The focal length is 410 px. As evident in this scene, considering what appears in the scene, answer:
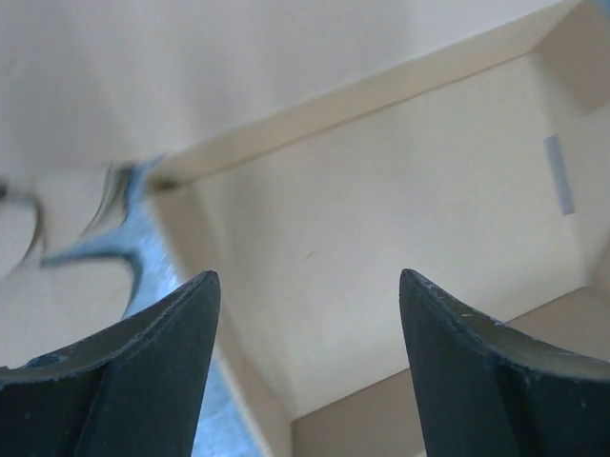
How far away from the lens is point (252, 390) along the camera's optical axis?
253 millimetres

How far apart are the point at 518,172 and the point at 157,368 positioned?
0.925 ft

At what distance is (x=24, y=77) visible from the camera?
21.1 centimetres

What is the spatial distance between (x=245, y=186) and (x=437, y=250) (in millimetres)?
140

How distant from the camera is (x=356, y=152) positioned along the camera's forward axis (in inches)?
10.65

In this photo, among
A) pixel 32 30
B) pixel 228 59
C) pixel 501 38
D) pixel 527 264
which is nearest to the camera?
pixel 32 30

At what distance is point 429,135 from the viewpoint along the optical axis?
0.277 metres

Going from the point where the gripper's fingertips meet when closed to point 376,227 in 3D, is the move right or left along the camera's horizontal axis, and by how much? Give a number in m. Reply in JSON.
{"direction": "right", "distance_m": 0.048}

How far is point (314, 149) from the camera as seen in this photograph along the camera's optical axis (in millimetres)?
266

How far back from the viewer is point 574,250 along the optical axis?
0.305 meters

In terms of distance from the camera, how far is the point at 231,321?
0.894 feet

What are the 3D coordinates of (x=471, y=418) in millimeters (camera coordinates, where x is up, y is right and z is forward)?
(-38, 33, 81)

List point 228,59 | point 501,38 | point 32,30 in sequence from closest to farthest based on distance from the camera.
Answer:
point 32,30 → point 228,59 → point 501,38

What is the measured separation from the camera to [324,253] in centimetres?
27.6

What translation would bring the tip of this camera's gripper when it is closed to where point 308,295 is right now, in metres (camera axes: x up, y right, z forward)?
(-0.026, 0.001, 0.129)

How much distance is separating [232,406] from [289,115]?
19.8 cm

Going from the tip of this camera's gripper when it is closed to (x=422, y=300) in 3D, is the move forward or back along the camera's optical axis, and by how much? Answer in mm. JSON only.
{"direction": "back", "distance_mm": 33}

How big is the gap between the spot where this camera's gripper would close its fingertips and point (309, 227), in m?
0.125

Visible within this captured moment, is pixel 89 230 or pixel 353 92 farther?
pixel 353 92

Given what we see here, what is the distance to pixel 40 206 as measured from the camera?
0.228m

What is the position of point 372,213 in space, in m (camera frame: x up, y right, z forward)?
(0.010, 0.045, 0.277)

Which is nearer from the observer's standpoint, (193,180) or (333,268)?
(193,180)

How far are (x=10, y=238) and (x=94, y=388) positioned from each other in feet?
0.665

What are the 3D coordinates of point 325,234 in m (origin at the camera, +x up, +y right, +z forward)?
(-0.004, 0.014, 0.274)

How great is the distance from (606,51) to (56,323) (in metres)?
0.368

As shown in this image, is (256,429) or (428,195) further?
(428,195)

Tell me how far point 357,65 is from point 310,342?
7.35 inches
